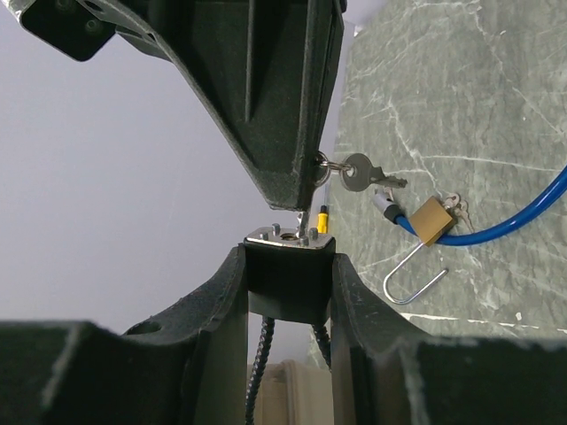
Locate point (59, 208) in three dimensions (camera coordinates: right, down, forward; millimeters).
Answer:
(-352, -6, 630)

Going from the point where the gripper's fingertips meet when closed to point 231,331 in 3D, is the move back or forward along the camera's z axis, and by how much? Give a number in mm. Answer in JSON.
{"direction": "back", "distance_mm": 68}

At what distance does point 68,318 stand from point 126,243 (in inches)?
5.49

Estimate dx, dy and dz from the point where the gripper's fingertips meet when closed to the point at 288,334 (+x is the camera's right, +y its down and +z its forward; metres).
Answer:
(0.005, 0.213, 0.576)

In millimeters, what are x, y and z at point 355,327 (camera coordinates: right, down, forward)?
(15, 23, 77)

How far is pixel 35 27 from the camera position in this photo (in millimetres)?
189

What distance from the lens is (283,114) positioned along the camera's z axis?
0.138m

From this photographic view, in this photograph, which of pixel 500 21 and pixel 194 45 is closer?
pixel 194 45

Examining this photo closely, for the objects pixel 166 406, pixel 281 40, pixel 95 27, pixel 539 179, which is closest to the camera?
pixel 166 406

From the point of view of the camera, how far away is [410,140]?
0.566 m

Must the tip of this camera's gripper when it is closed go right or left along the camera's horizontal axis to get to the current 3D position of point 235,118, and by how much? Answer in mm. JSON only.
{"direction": "left", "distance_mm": 23}

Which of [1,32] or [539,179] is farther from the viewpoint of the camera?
[1,32]

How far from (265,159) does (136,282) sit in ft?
1.898

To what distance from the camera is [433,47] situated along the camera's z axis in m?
0.565

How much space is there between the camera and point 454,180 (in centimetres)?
45.9

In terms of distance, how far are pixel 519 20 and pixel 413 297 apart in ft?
1.148

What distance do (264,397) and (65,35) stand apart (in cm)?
44.2

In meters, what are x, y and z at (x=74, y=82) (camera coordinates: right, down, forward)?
(-0.348, -0.218, 0.667)

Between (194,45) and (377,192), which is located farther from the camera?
(377,192)

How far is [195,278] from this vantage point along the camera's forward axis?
2.244 ft

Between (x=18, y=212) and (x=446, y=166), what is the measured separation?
24.82 inches

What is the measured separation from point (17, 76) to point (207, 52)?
650 mm

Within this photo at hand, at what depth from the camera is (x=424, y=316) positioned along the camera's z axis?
17.85 inches

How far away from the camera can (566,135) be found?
1.090 ft

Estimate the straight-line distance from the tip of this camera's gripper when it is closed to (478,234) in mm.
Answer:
319

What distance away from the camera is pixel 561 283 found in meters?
0.308

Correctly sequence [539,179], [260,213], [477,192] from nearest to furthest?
[539,179] → [477,192] → [260,213]
